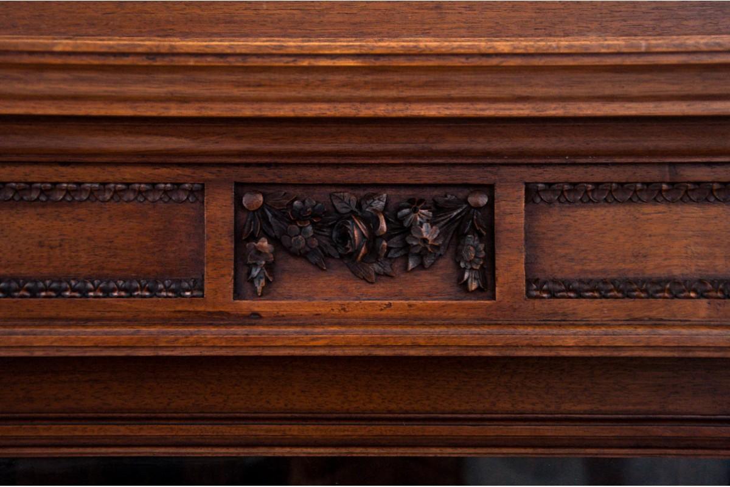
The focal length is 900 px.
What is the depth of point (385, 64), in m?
0.671
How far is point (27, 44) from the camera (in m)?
0.668
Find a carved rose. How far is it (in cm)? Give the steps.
Location: (359, 237)
Edge pixels: (332, 231), (387, 244)
Size in pixels = sqrt((387 - 332)^2 + (244 - 231)^2) = 57 px
Real size ≈ 4.5 cm
Distance from the camera = focal length * real size / size in pixels = 900 * 4.5 / 57 = 71.1 cm
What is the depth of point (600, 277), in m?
0.728
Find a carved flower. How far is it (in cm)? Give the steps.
Location: (259, 263)
Edge pixels: (259, 295), (260, 238)
Size in pixels = sqrt((260 - 259)^2 + (295 - 238)^2) = 57 px
Real size ≈ 4.6 cm
Distance from the camera = focal length * real size / size in pixels = 900 * 4.6 / 57 = 72.6 cm
